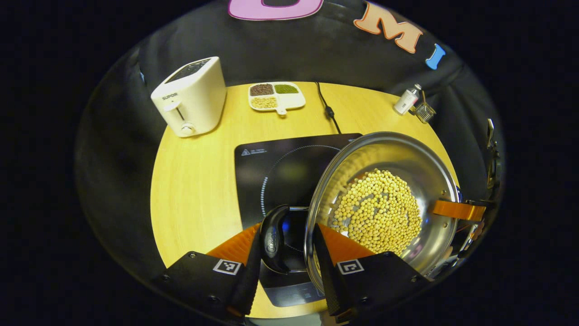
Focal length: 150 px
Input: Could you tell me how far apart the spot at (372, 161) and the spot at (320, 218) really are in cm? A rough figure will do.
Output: 12
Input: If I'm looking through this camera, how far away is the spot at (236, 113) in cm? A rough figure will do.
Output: 33
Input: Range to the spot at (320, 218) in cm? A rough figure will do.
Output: 17
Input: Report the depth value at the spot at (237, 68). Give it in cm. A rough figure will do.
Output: 31
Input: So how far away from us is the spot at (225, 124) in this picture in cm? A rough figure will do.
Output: 31
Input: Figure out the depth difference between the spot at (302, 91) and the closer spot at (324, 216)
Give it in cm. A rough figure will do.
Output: 22
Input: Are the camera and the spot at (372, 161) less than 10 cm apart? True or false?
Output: False
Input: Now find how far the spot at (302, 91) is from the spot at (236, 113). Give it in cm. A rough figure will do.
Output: 22
